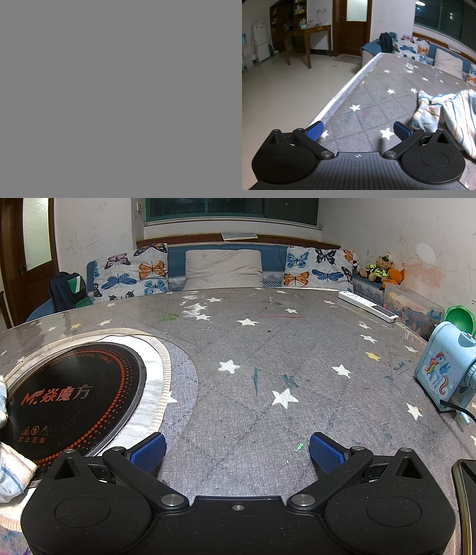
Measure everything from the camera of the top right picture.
Which is nearer to the camera, would you say: the grey star-print table cover at pixel (381, 90) or the crumpled striped garment at pixel (446, 111)?
The crumpled striped garment
Which is nearer to the camera, would you say: point (449, 110) or point (410, 28)?
Point (449, 110)
Which is nearer to the camera, would you say: point (322, 142) or point (404, 28)?
Point (322, 142)
Which is nearer to the camera, would you say: point (370, 90) or point (275, 84)?
Point (370, 90)
